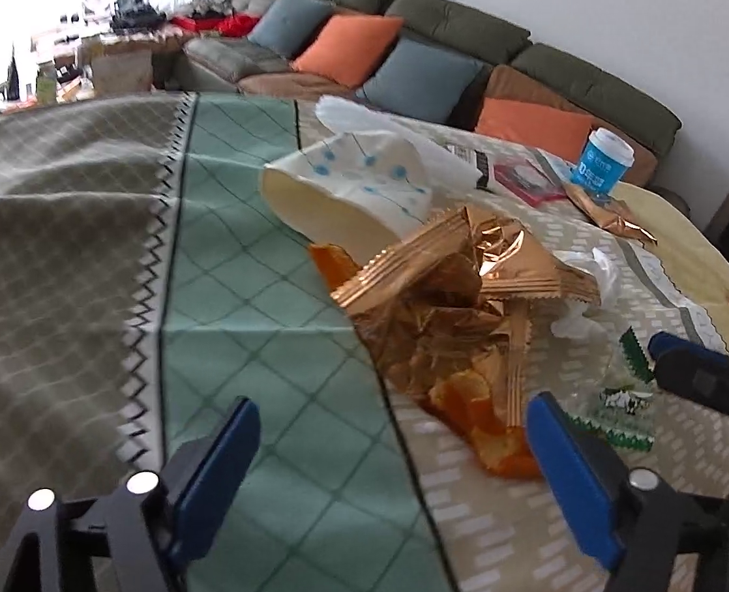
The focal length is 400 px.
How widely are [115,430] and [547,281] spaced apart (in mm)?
177

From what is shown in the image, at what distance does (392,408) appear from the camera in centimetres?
15.0

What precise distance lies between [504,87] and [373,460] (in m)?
1.552

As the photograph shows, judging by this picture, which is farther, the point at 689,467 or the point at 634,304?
the point at 634,304

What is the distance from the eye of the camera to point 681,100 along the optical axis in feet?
3.579

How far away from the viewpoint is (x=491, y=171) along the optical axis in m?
0.328

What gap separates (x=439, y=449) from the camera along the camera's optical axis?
0.143 meters

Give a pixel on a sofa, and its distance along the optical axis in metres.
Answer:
(461, 27), 1.424 metres

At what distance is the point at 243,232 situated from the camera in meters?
0.198

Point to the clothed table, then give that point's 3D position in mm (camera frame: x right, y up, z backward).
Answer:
(278, 379), at (-32, -30, -143)

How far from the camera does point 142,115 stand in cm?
24.6

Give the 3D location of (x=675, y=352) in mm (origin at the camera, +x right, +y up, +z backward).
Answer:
(118, -22, -119)

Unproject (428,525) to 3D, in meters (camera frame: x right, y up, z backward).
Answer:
(0.020, -0.078, -0.119)

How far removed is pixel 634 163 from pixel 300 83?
4.310 ft

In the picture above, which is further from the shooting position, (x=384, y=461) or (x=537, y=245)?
(x=537, y=245)

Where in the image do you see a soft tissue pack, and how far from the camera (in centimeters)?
[356, 184], 20.5 centimeters

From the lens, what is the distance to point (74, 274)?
0.486 ft

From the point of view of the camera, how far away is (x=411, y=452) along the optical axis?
139mm

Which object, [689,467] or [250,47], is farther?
[250,47]

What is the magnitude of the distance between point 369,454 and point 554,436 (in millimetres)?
70
